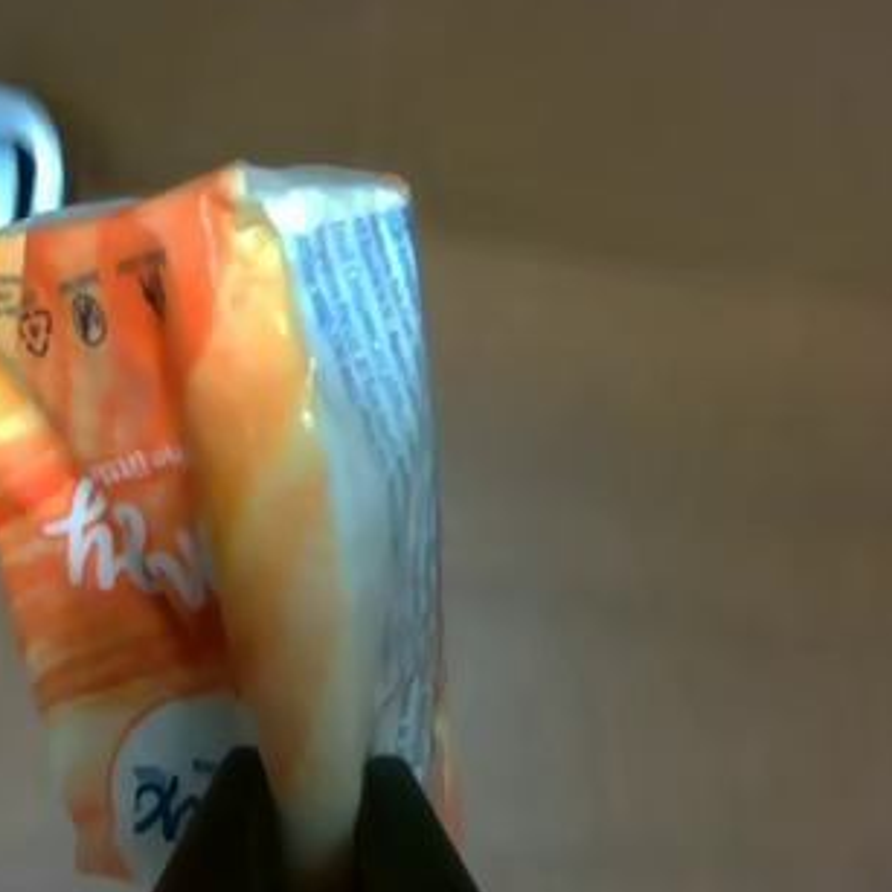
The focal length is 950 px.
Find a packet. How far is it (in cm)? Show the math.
Pixel: (114, 416)
Opposite edges: (147, 200), (331, 861)
Size in pixels = √((331 - 147)² + (861 - 200)²) = 686 px
True size ≈ 6.0 cm
Depth = focal length · true size / size in pixels = 950 · 6.0 / 686 = 8.3 cm
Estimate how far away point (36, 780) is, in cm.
32.7
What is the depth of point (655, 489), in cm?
38.8
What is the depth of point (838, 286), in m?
0.432
